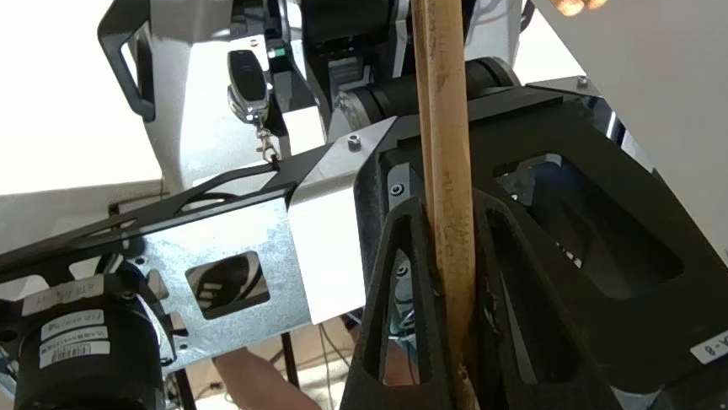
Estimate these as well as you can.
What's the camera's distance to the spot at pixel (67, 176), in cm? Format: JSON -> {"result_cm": 103.0}
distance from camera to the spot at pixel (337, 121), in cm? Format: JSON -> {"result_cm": 56.3}
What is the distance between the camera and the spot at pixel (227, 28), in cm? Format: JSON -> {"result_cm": 59.9}
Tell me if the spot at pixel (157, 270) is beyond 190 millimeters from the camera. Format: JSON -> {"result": true}
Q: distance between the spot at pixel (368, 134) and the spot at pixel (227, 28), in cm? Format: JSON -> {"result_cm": 25.5}
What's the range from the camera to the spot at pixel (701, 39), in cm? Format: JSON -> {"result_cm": 14.9}
